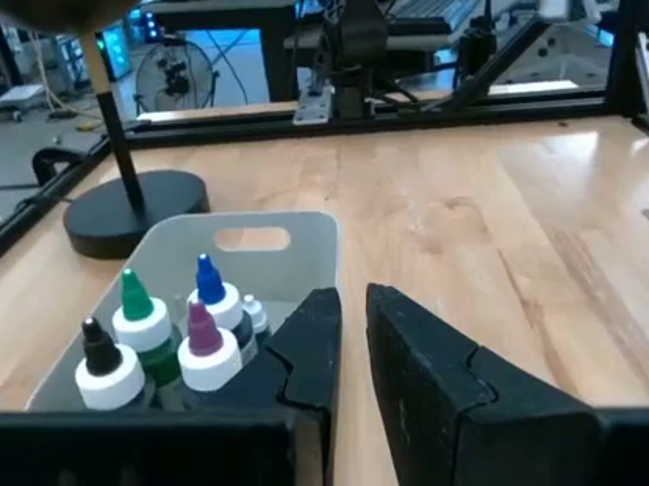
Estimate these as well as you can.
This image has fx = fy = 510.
Destination is the grey tray at pixel <274, 274>. Moving the bottle at pixel <143, 322> there: closer to the camera or farther from the camera? Farther.
which direction does the bottle at pixel <143, 322> have to move sideways to be centered in the pic? Right.
Along the image's horizontal axis, which side of the grey tray at pixel <274, 274> do the jaws fall on? Right.
